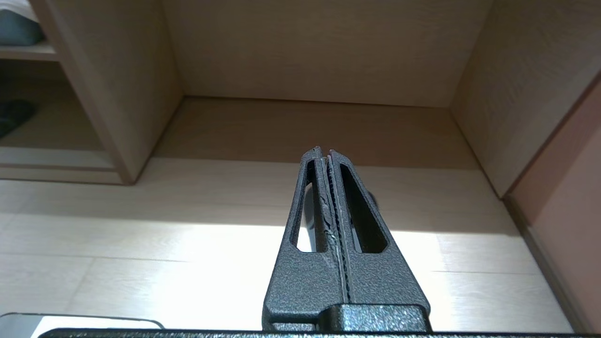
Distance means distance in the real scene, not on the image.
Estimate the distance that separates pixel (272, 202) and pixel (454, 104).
0.882 m or so.
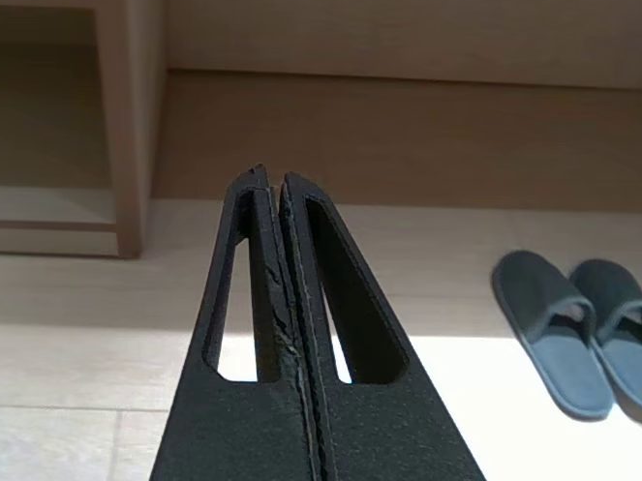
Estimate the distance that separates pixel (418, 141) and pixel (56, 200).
0.680 m or so.
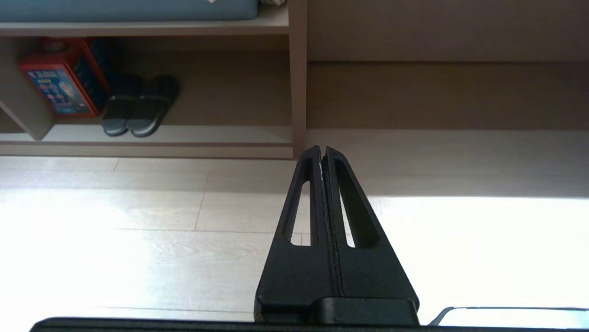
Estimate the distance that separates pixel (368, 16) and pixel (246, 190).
0.779 m or so.
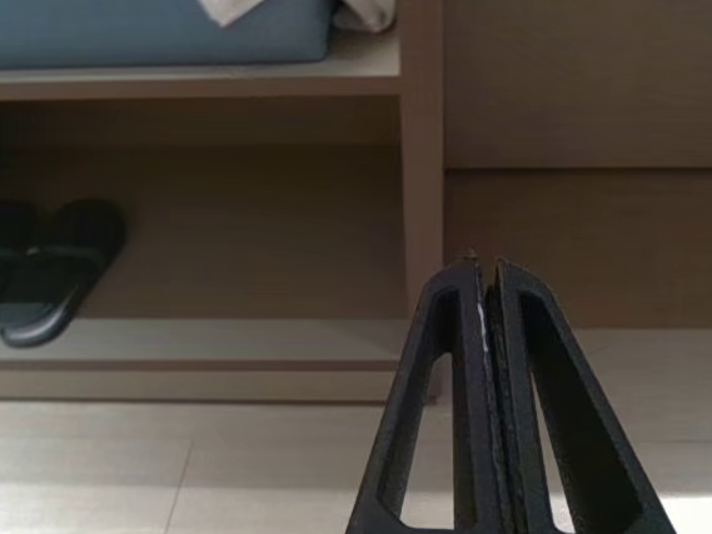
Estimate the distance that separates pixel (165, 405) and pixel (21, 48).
0.450 m or so.
